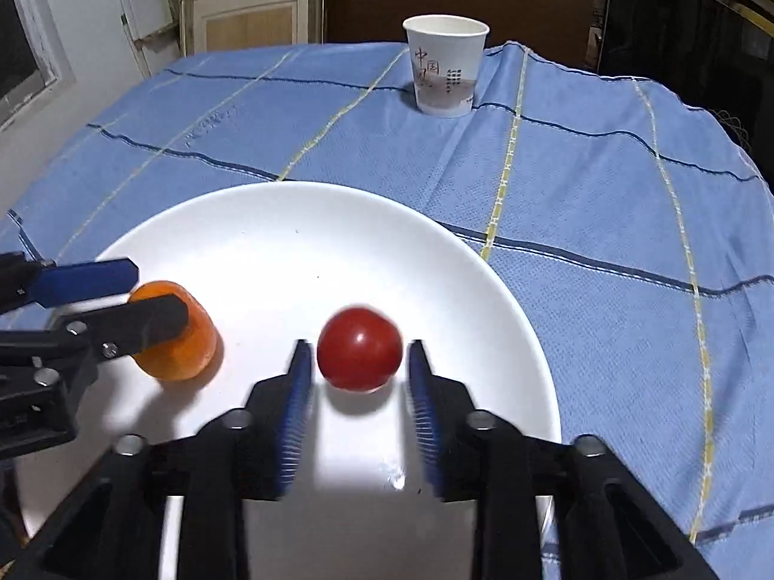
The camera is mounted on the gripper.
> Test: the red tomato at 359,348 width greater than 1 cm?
yes
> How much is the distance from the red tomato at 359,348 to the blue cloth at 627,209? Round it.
23 cm
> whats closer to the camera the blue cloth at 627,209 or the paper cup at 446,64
the blue cloth
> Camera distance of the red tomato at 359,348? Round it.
12 cm
